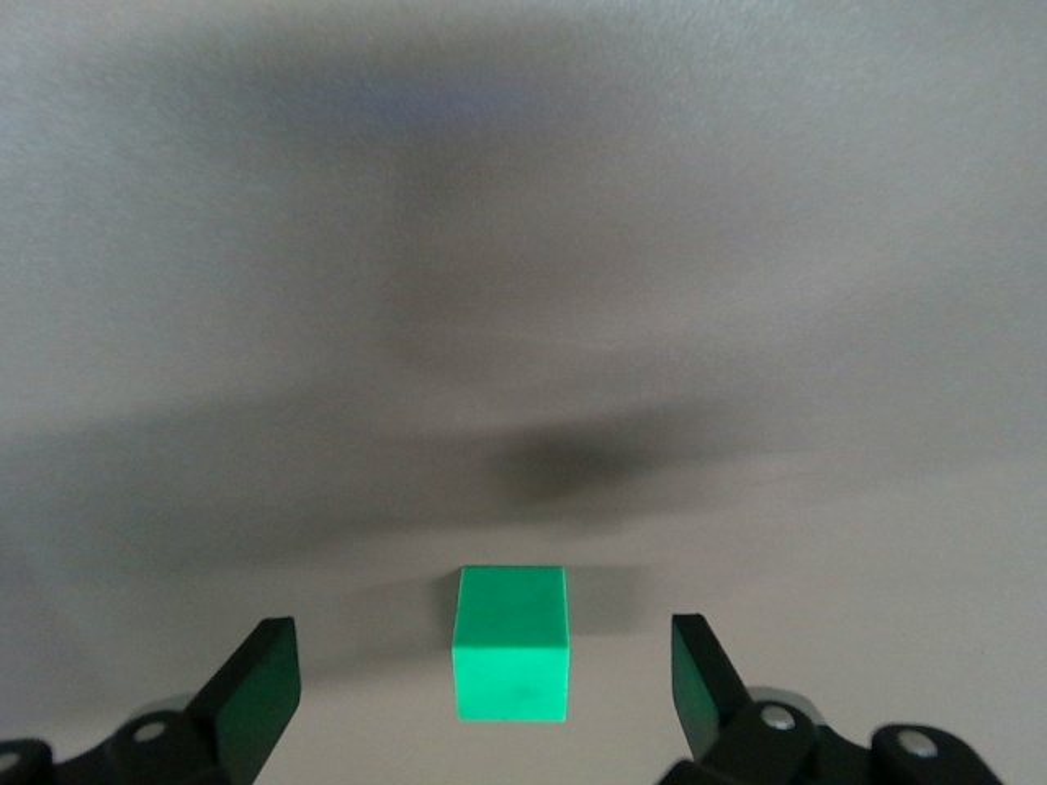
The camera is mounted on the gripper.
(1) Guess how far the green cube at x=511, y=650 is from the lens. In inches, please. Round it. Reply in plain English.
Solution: From the lens, the green cube at x=511, y=650 is about 8 in away.
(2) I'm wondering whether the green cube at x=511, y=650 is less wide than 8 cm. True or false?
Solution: true
